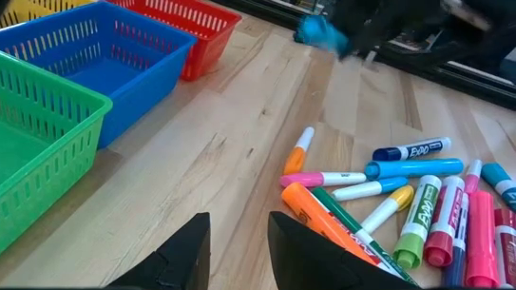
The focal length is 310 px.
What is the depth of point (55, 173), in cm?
17.5
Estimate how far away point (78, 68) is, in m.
0.310
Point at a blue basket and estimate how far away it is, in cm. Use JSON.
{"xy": [99, 44], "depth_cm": 32.7}
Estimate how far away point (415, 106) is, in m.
0.440
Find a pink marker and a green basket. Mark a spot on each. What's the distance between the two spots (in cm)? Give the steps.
Pink marker: pixel (481, 274), depth ≈ 21.3 cm
Green basket: pixel (6, 122), depth ≈ 22.9 cm
Offset across the image ≈ 36.0 cm
Depth offset = 22.9 − 21.3 = 1.6 cm
Distance = √(offset across the image² + depth offset²) = √(36.0² + 1.6²) = 36.0 cm
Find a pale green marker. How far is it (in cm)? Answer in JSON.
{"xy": [413, 236], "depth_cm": 22.5}
